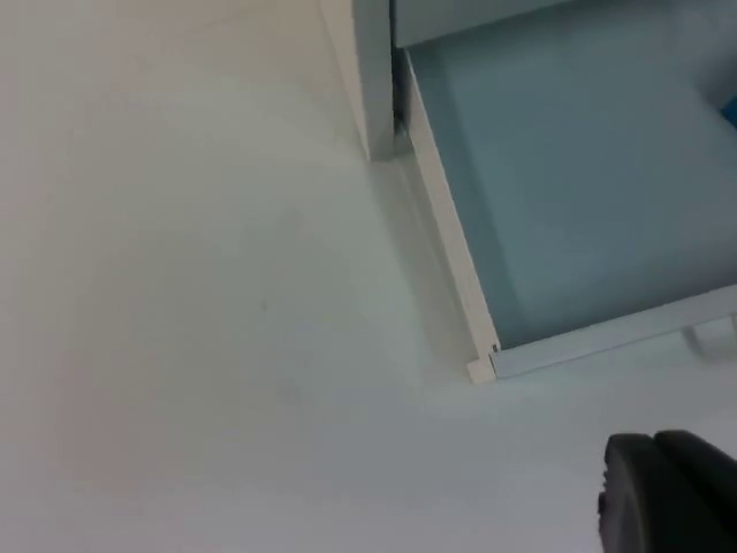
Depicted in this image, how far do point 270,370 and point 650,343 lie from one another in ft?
0.662

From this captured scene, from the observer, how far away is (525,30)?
1.311ft

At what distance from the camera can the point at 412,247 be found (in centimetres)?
39.8

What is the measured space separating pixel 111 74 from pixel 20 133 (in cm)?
6.5

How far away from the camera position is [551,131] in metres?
0.408

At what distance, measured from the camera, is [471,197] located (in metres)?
0.396

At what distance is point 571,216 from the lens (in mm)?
395

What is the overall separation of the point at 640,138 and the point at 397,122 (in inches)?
5.51

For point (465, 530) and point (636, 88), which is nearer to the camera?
point (465, 530)

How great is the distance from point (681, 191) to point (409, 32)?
187mm

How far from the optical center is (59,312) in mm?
397

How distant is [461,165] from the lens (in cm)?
39.9

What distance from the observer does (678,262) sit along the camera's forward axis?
1.257 ft

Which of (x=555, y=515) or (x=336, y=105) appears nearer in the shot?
(x=555, y=515)

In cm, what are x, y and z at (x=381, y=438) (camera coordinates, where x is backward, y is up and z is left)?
(-36.7, -7.7, -0.5)

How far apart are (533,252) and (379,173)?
0.328 feet

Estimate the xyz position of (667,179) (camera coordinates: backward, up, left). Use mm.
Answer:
(-399, 62, -165)

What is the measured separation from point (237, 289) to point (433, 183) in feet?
0.406

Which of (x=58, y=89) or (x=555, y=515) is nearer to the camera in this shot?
(x=555, y=515)

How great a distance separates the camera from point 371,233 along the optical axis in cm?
40.2

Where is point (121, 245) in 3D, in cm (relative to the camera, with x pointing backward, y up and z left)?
(-40.8, 2.5, 14.4)
